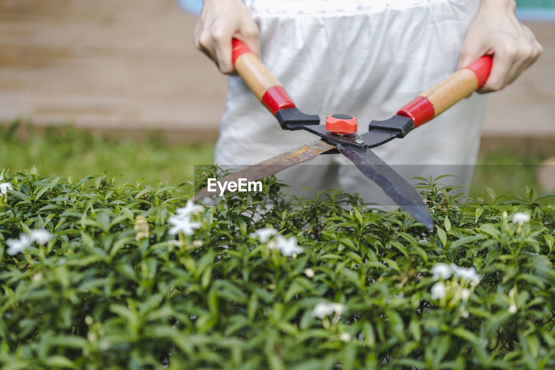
**Which is nearer to the camera, would you say: the white flower at (182, 225) or the red pivot bolt?
a) the red pivot bolt
b) the white flower**
b)

**Which is farther away in this picture, the red handle grip at (448, 91) or the spot at (364, 82)?
a) the red handle grip at (448, 91)
b) the spot at (364, 82)**
b)

**Quick one: depth of the hedge shears?
a) 993 mm
b) 457 mm
c) 4686 mm
d) 2158 mm**
a)

**So how far away from us is the shear blade at (274, 164) in this picture?
a) 3980 mm
b) 1931 mm
c) 454 mm
d) 937 mm**
d)

**Tell me how far it is between the white flower at (182, 225) and the hedge shears at (346, 128).
a) 862 mm
b) 499 mm
c) 289 mm
d) 1488 mm**
c)

**How much is the distance from the red handle grip at (448, 91) to the shear blade at (274, 164)?
a) 280 mm
b) 683 mm
c) 437 mm
d) 179 mm**
a)

**What's the z-distance of the spot at (399, 0) from the camera?
a) 1811 mm
b) 2831 mm
c) 4427 mm
d) 1158 mm**
d)

